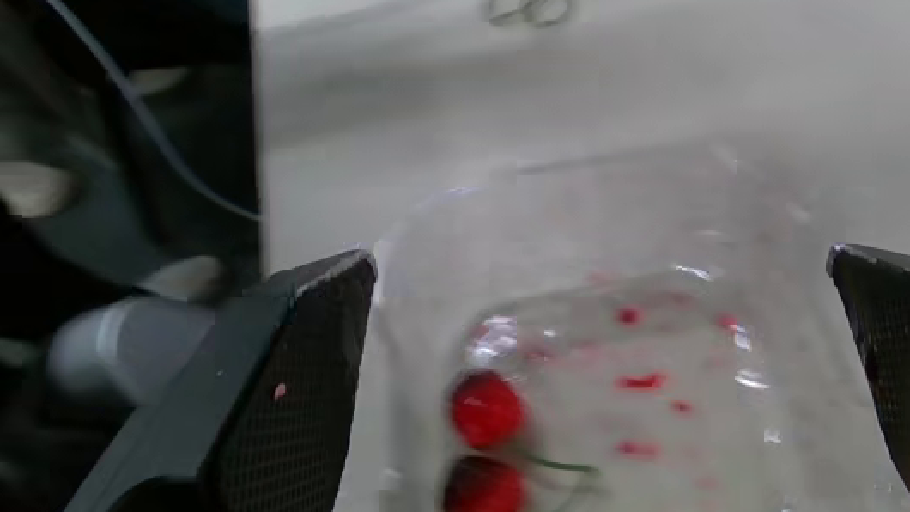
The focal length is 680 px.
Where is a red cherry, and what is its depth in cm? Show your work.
Location: (488, 413)
Edge pixels: (463, 381), (506, 438)
Apparent size = √((506 − 463)² + (438 − 381)²) = 71 px
Physical size ≈ 2.7 cm
Distance = focal length × physical size / apparent size = 680 × 2.7 / 71 = 25.9 cm
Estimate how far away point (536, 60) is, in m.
0.36
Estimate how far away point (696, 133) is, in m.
0.33
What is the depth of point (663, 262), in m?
0.29
